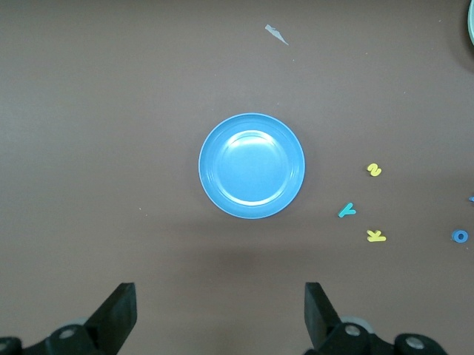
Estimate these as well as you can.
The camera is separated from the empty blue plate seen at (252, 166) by 21.7 in.
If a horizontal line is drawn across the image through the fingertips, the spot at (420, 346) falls below it.
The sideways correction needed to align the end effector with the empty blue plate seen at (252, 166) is 1.3 in to the right.
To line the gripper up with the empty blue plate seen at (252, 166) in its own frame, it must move 2.2 in up.
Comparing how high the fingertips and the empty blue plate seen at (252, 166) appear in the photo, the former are lower.
